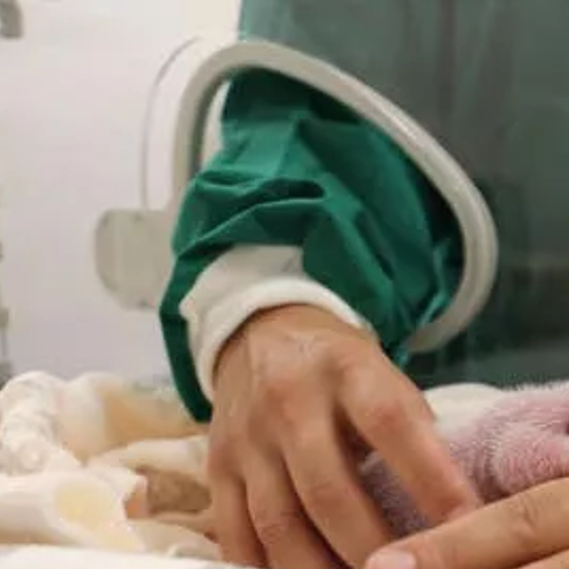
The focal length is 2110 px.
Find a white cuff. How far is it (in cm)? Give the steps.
Position in the image: (249, 298)
Opposite edges: (187, 323), (308, 277)
Size in pixels = √((308 − 187)² + (323 − 277)²) = 129 px
Actual size ≈ 6.0 cm
Depth = focal length × actual size ÷ size in pixels = 2110 × 6.0 ÷ 129 = 98.1 cm
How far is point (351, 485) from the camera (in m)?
0.836
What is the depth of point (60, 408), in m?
0.997
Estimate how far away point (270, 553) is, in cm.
86.0
